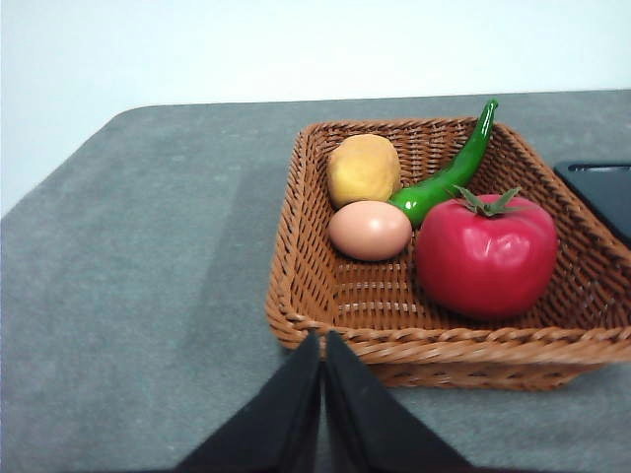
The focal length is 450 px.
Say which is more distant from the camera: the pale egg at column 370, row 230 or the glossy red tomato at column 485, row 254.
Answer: The pale egg
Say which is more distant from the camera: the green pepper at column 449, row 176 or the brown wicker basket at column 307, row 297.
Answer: The green pepper
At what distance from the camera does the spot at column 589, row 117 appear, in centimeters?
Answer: 61.3 centimeters
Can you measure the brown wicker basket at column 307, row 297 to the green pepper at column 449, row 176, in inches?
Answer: 7.4 inches
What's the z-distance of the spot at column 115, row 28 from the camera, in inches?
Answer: 25.3 inches
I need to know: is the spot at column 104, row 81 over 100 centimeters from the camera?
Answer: No
